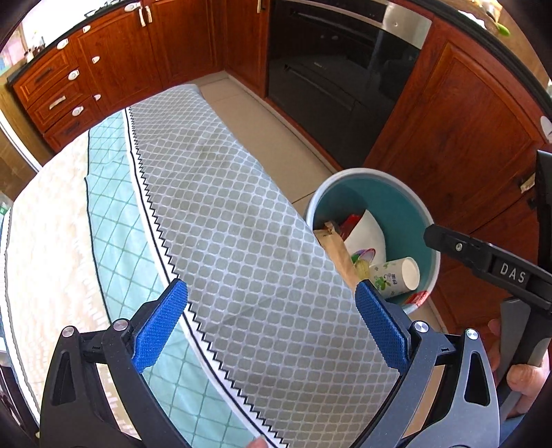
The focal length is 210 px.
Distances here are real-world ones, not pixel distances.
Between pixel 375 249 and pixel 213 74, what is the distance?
53.43 inches

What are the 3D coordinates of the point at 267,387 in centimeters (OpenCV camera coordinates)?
(-0.2, 13.8, 14.0)

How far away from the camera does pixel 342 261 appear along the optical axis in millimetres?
307

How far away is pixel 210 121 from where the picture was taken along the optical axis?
0.871 feet

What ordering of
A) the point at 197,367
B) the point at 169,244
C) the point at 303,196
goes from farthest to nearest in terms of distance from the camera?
the point at 303,196 → the point at 169,244 → the point at 197,367

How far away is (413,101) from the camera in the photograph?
343 millimetres

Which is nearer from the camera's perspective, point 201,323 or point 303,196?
point 201,323

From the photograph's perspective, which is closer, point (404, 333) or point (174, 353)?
point (404, 333)

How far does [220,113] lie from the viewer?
0.991m

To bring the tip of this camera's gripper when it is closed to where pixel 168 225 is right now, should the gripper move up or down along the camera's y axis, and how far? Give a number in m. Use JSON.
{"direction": "up", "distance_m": 0.034}

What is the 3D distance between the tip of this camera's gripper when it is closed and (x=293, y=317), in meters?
0.062

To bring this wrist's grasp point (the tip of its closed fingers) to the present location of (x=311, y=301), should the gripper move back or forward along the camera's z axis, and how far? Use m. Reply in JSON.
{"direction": "forward", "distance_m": 0.044}

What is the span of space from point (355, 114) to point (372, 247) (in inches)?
16.32

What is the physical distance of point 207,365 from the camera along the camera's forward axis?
0.145m

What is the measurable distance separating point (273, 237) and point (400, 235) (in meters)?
0.292

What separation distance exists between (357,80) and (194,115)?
18.04 inches

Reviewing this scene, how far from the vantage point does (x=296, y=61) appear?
0.598 m

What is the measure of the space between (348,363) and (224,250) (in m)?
0.156

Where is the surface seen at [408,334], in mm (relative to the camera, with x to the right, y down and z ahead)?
(53, 42, 61)

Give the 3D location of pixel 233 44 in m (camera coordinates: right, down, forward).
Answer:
(-0.197, -0.974, 0.836)

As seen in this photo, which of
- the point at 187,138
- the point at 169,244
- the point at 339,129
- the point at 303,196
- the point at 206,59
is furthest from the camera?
the point at 206,59

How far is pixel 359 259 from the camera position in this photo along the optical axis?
322 mm

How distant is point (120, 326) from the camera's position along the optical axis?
0.202 ft

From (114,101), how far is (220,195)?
1.250m

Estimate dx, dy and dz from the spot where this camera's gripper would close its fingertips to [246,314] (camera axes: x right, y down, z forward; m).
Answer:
(-0.019, 0.041, 0.037)

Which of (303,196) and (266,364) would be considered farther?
(303,196)

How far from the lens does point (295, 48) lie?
0.552 meters
